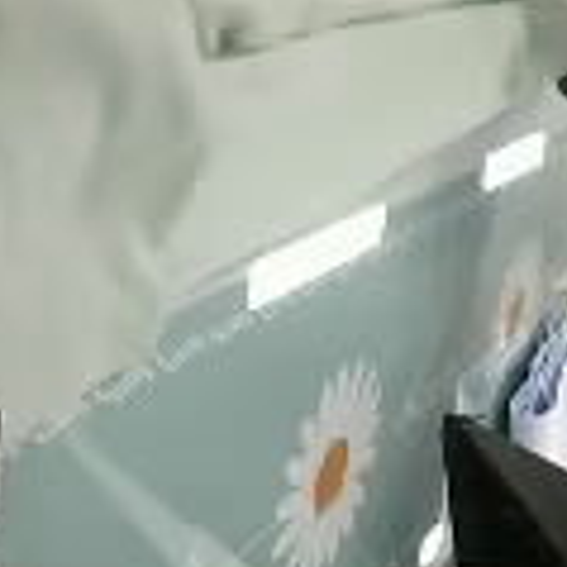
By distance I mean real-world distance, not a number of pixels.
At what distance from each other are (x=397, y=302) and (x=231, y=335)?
0.586 ft

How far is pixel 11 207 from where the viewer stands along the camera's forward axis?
296mm

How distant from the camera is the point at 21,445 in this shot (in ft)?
1.076

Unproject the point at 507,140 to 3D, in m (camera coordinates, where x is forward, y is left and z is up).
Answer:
(0.699, -0.135, 0.087)

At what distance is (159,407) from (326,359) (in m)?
0.142

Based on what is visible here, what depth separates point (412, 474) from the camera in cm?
68.7

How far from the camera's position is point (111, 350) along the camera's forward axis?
358 millimetres

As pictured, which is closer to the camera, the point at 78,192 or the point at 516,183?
the point at 78,192

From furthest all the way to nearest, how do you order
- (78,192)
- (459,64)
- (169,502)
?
(459,64) → (169,502) → (78,192)

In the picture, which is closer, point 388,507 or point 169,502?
point 169,502

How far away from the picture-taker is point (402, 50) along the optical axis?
0.511 m

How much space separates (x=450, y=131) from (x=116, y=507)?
0.974 feet

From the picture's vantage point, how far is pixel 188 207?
1.235ft

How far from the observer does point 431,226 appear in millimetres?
611

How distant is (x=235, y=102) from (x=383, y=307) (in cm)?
21.2

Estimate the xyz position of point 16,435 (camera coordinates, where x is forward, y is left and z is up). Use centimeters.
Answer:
(32.3, 7.6, -4.3)

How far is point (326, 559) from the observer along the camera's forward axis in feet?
1.933

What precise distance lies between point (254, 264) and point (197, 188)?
0.213 ft

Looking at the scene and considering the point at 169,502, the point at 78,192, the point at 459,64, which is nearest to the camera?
the point at 78,192

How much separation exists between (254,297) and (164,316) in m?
0.066

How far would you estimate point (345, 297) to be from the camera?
528mm

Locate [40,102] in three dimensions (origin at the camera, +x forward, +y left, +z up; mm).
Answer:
(296, 63, 47)
